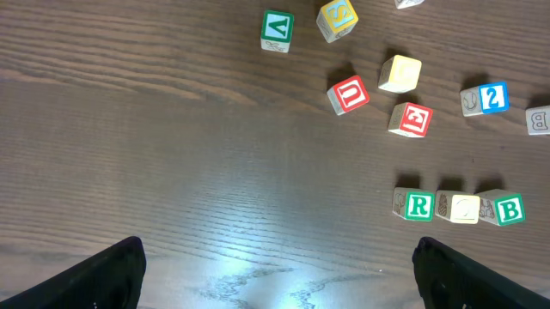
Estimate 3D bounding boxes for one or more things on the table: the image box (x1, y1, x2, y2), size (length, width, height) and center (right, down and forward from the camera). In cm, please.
wooden letter block: [260, 10, 294, 52], [3.2, 3.0, 3.1], [0.2, -12.7, 29.5] cm
wooden letter block: [327, 76, 370, 115], [3.3, 3.0, 3.1], [7.6, -6.1, 29.8] cm
wooden letter block: [379, 55, 422, 94], [3.4, 3.2, 3.2], [13.1, -8.3, 29.8] cm
wooden letter block: [388, 103, 433, 137], [3.3, 3.2, 3.1], [14.3, -3.5, 30.1] cm
wooden letter block: [461, 82, 510, 117], [3.2, 3.0, 3.0], [22.7, -5.9, 30.2] cm
wooden letter block: [393, 187, 435, 221], [3.2, 3.1, 3.1], [14.9, 5.2, 30.4] cm
wooden letter block: [477, 189, 526, 226], [3.7, 3.7, 2.9], [24.6, 5.6, 30.6] cm

